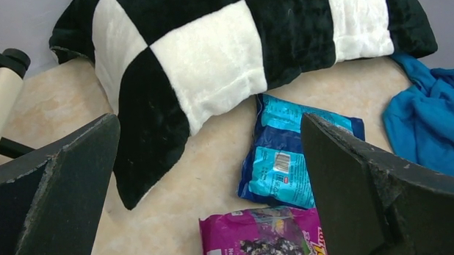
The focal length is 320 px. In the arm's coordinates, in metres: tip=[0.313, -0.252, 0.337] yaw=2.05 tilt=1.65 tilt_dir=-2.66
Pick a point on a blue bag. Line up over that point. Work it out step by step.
Blue bag: pixel (274, 184)
Spot straight below the gripper: below the picture
Offset right in the picture ≈ 0.098 m
Offset up in the picture ≈ 0.111 m
Picture right, in the arm's axes = (cos(yaw), sin(yaw)) = (cos(2.05), sin(2.05)) = (-0.461, 0.887)
Picture up, in the arm's axes = (-sin(yaw), cos(yaw)) = (-0.887, -0.461)
Move = offset right * picture right + offset up * picture up = 0.098 * (-0.461, 0.887) + 0.111 * (-0.887, -0.461) = (-0.144, 0.036) m
Goal = tip + move = (0.313, -0.252) + (-0.144, 0.036) = (0.169, -0.216) m
Length of the move = sqrt((-0.144)^2 + 0.036^2) = 0.148 m
Lined up before moving (within 0.02 m)? 0.148 >= 0.02, so no
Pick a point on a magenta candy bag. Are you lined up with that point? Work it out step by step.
Magenta candy bag: pixel (276, 231)
Spot straight below the gripper: below the picture
Offset right in the picture ≈ 0.086 m
Offset up in the picture ≈ 0.040 m
Picture right, in the arm's axes = (cos(yaw), sin(yaw)) = (cos(2.05), sin(2.05)) = (-0.461, 0.887)
Picture up, in the arm's axes = (-sin(yaw), cos(yaw)) = (-0.887, -0.461)
Move = offset right * picture right + offset up * picture up = 0.086 * (-0.461, 0.887) + 0.040 * (-0.887, -0.461) = (-0.075, 0.058) m
Goal = tip + move = (0.313, -0.252) + (-0.075, 0.058) = (0.238, -0.194) m
Length of the move = sqrt((-0.075)^2 + 0.058^2) = 0.095 m
Lined up (within 0.02 m)? 0.095 >= 0.02, so no
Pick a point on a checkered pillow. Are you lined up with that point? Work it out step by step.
Checkered pillow: pixel (200, 26)
Spot straight below the gripper: below the picture
Offset right in the picture ≈ -0.007 m
Offset up in the picture ≈ 0.255 m
Picture right, in the arm's axes = (cos(yaw), sin(yaw)) = (cos(2.05), sin(2.05)) = (-0.461, 0.887)
Picture up, in the arm's axes = (-sin(yaw), cos(yaw)) = (-0.887, -0.461)
Move = offset right * picture right + offset up * picture up = -0.007 * (-0.461, 0.887) + 0.255 * (-0.887, -0.461) = (-0.223, -0.124) m
Goal = tip + move = (0.313, -0.252) + (-0.223, -0.124) = (0.090, -0.376) m
Length of the move = sqrt((-0.223)^2 + (-0.124)^2) = 0.255 m
Lined up (within 0.02 m)? 0.255 >= 0.02, so no
